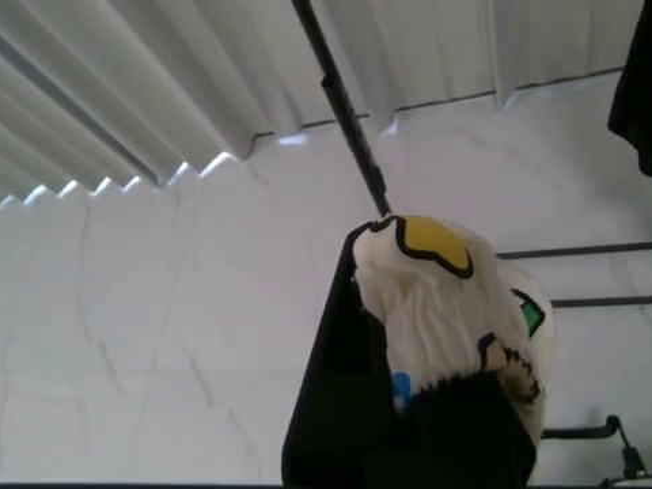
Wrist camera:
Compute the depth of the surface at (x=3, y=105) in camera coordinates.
~61.6 inches
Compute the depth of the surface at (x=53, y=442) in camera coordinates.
~55.7 inches
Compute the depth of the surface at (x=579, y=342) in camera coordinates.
~40.4 inches
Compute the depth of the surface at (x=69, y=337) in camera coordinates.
~62.6 inches
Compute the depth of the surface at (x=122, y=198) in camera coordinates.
~72.1 inches
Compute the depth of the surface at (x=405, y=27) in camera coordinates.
~50.0 inches
